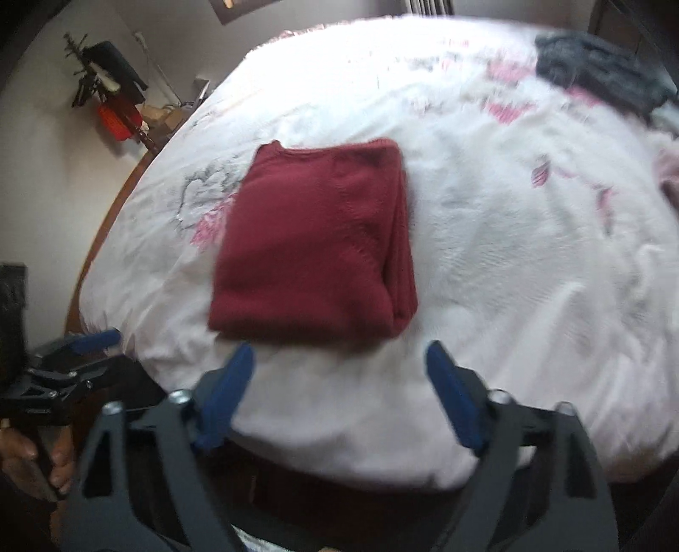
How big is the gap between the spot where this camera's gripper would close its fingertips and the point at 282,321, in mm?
163

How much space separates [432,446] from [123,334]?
1.670ft

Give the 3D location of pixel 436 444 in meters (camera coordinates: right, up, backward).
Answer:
(0.097, -0.169, -0.218)

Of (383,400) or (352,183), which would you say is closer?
(383,400)

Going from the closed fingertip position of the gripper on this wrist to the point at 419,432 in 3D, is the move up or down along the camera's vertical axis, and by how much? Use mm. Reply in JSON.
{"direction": "down", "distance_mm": 121}

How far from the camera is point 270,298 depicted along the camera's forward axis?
0.949 ft

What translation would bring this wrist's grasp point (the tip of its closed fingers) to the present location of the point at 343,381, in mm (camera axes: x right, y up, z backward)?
(1, -76, -146)

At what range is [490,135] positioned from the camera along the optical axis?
13.46 inches

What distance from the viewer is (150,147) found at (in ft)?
5.590

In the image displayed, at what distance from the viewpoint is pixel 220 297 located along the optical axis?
0.306 metres

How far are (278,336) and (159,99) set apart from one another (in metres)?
3.109

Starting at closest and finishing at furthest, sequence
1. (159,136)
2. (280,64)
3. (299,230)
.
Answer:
(299,230), (280,64), (159,136)

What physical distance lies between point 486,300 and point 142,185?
882 mm

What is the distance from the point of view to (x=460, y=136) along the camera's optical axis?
361 mm

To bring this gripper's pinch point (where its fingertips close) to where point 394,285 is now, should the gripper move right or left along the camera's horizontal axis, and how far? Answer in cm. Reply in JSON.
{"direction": "right", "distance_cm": 5.1}

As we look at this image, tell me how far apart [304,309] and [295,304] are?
13 mm

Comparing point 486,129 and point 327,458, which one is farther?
point 486,129

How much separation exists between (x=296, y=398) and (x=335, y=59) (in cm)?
91.8

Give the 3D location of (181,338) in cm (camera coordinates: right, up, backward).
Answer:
(-21.4, -8.1, -30.3)

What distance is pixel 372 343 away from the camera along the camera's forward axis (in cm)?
27.8

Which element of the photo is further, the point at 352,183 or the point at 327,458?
the point at 352,183

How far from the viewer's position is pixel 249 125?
54.7 cm

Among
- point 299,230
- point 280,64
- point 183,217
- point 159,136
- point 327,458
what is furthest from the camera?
point 159,136

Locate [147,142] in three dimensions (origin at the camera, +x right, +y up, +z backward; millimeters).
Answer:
(-1759, 1230, -1668)

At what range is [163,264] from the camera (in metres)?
0.383

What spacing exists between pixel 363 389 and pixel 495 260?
211mm

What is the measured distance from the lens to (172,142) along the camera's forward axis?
68.2 centimetres
